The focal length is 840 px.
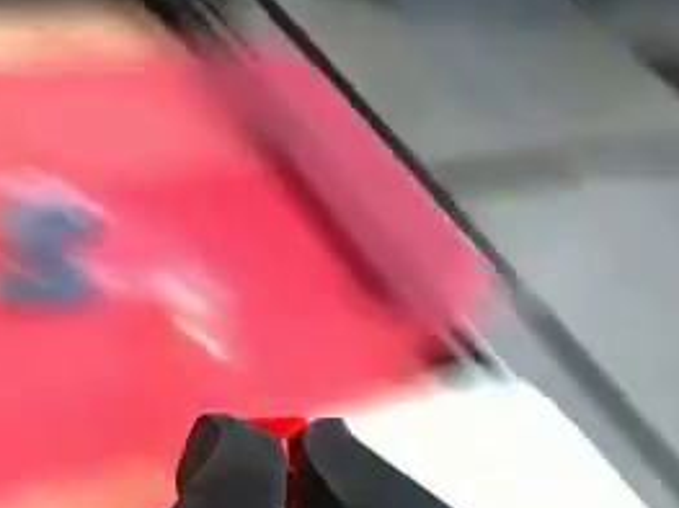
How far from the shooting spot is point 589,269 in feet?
6.884

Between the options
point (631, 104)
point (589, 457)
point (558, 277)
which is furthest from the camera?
point (631, 104)

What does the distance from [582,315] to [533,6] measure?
1.575 m

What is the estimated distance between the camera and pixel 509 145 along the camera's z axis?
2.404 metres

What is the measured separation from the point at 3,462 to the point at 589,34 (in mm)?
3119

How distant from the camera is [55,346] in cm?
33.9

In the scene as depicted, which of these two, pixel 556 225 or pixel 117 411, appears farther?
pixel 556 225

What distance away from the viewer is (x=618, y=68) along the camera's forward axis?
299.8 centimetres

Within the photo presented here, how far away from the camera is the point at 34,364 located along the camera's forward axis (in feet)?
1.077

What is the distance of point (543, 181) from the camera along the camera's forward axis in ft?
7.622

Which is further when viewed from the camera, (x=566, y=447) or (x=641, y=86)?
(x=641, y=86)

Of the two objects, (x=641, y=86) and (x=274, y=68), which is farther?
(x=641, y=86)

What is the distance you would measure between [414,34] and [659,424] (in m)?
1.467

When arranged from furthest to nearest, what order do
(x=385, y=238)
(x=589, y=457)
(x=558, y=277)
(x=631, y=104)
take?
1. (x=631, y=104)
2. (x=558, y=277)
3. (x=385, y=238)
4. (x=589, y=457)

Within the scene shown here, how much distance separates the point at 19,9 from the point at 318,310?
0.941ft

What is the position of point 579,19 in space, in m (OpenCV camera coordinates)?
(0.837, -0.826, 3.199)

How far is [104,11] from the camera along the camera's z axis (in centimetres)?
54.7

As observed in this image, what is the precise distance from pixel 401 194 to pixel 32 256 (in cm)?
16.7

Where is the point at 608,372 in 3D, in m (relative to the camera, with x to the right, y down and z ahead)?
(0.556, 0.253, 1.839)

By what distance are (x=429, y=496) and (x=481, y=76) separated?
8.769 feet

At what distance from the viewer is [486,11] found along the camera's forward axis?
3030 mm

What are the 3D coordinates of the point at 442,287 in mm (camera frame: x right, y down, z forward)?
(44, 15, 376)

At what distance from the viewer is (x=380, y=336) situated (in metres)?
0.410
